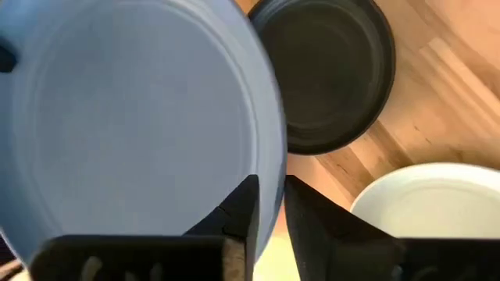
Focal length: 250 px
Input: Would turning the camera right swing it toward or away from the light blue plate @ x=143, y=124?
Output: Away from.
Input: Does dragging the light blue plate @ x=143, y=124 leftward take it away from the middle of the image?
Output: Yes.
